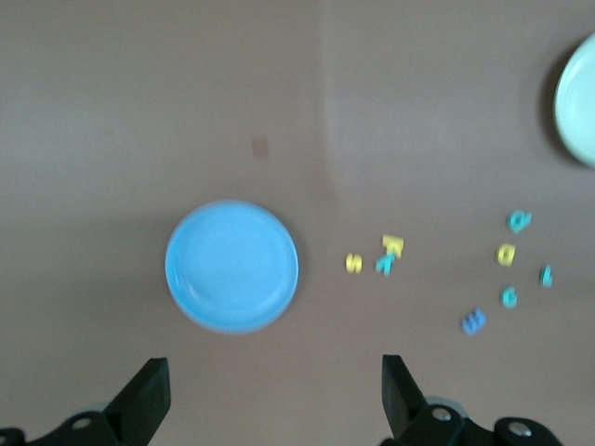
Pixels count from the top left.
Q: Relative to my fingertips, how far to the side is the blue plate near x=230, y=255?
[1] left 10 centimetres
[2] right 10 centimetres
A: 1
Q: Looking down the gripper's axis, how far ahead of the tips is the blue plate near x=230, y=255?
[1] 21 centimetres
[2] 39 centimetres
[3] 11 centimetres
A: 2
